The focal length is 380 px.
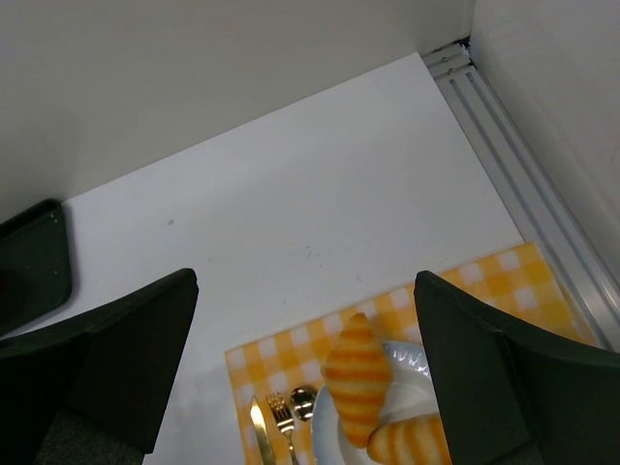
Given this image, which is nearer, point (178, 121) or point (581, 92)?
point (581, 92)

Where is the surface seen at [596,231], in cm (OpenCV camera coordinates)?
(37.6, 0.2, 51.0)

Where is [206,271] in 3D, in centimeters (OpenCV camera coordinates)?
(-18.5, 6.9, 62.9)

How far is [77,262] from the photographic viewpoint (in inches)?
27.85

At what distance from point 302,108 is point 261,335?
0.405m

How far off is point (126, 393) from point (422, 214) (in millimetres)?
518

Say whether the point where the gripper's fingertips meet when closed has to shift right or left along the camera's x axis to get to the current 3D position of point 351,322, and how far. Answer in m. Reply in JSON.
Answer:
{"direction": "right", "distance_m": 0.046}

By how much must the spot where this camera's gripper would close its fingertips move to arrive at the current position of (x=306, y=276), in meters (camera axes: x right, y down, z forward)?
(-0.013, 0.052, 0.432)

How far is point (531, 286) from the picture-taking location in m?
0.475

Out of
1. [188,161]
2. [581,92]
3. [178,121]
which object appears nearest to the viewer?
[581,92]

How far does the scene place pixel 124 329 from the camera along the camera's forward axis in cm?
9.8

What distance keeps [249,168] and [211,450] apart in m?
0.447

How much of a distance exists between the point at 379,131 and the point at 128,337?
0.594 meters

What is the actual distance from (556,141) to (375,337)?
1.228 feet

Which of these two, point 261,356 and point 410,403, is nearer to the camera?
point 410,403

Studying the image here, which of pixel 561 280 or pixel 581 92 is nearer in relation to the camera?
pixel 581 92

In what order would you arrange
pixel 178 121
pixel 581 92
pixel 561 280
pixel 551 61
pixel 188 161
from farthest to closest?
pixel 188 161 → pixel 178 121 → pixel 561 280 → pixel 551 61 → pixel 581 92

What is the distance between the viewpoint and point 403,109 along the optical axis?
2.110ft

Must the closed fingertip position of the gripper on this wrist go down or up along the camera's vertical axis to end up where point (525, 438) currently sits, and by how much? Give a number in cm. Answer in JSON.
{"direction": "down", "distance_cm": 1.9}

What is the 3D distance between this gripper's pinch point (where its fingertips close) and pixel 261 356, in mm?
432

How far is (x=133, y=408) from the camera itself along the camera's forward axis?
10.2 cm

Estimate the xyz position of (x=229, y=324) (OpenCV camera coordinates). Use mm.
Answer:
(-138, 145, 586)

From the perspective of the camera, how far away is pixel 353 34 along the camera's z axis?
0.602m

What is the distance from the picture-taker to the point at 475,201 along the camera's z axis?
0.556 m

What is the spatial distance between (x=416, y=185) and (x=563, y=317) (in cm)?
26.3

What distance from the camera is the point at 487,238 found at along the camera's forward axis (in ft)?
1.747

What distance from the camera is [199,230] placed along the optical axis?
66.2 cm
